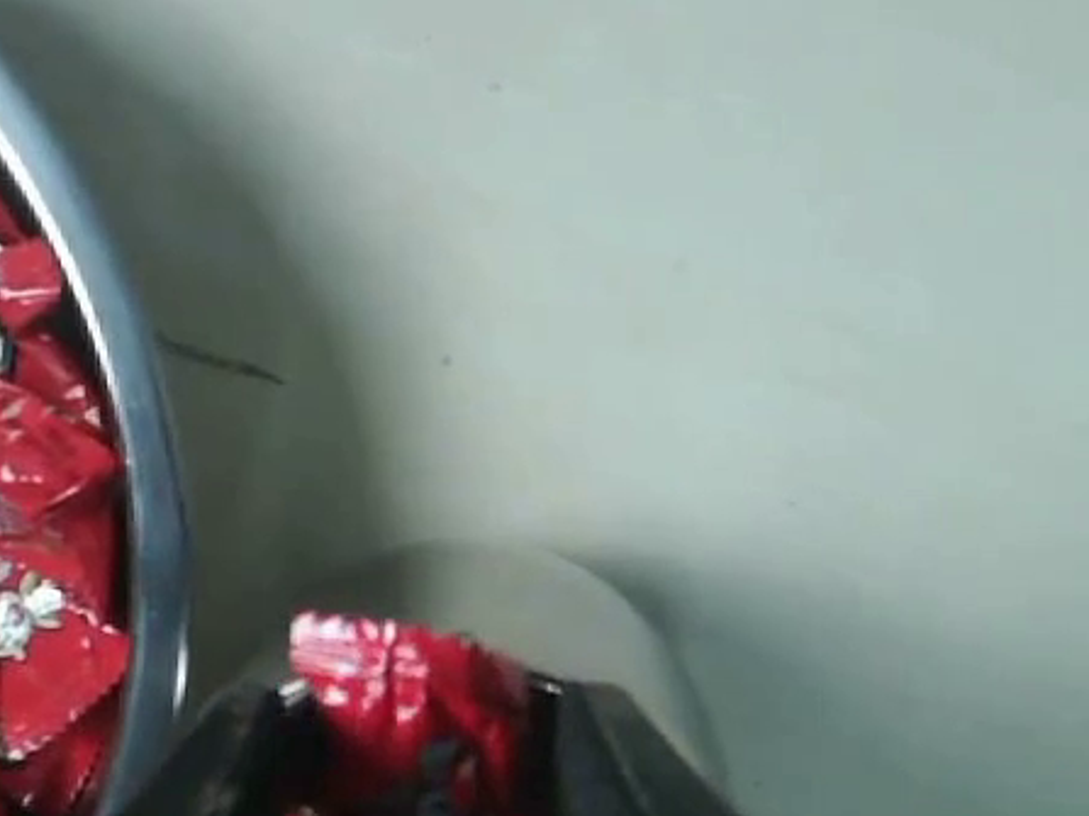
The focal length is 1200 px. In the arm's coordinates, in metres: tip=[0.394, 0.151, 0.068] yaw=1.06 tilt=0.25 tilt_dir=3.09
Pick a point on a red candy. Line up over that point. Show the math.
Red candy: at (395, 675)
Where the gripper would land: (422, 769)
Error right in the picture ≈ -0.002 m
Error up in the picture ≈ 0.012 m
Picture right, in the arm's axes = (cos(yaw), sin(yaw)) = (cos(1.06), sin(1.06)) = (0.489, 0.872)
Picture up, in the arm's axes = (-sin(yaw), cos(yaw)) = (-0.872, 0.489)
Move = error right × picture right + error up × picture up = -0.002 × (0.489, 0.872) + 0.012 × (-0.872, 0.489) = (-0.011, 0.004) m
Goal = tip + move = (0.394, 0.151) + (-0.011, 0.004) = (0.383, 0.155) m
Distance to move = √((-0.011)² + 0.004²) = 0.012 m
Lined up to begin with (within 0.02 m)? 0.012 < 0.02, so yes
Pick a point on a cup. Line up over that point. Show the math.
Cup: at (639, 624)
Where the gripper would land: (422, 769)
Error right in the picture ≈ 0.028 m
Error up in the picture ≈ -0.007 m (measured parallel to the ground, though from here the point appears above the landing spot)
Picture right, in the arm's axes = (cos(yaw), sin(yaw)) = (cos(1.06), sin(1.06)) = (0.489, 0.872)
Picture up, in the arm's axes = (-sin(yaw), cos(yaw)) = (-0.872, 0.489)
Move = error right × picture right + error up × picture up = 0.028 × (0.489, 0.872) + (-0.007) × (-0.872, 0.489) = (0.020, 0.021) m
Goal = tip + move = (0.394, 0.151) + (0.020, 0.021) = (0.414, 0.172) m
Distance to move = √(0.020² + 0.021²) = 0.029 m
Lined up to begin with (within 0.02 m)? 0.029 ≥ 0.02, so no
